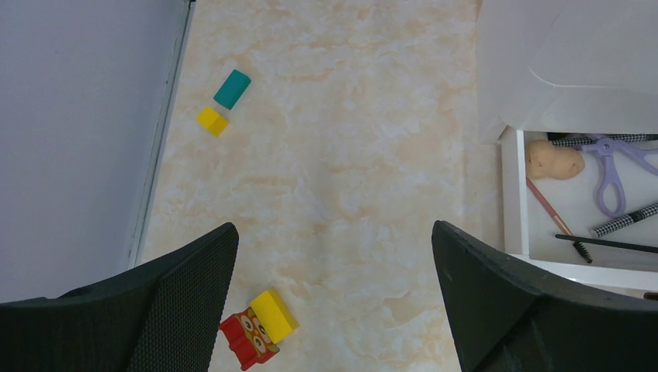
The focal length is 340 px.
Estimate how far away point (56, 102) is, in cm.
37.0
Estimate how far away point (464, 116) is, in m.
0.386
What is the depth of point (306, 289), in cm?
37.2
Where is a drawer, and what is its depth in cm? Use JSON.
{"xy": [620, 260], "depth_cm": 31.2}
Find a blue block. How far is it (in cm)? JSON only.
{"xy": [229, 93], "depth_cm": 44.2}
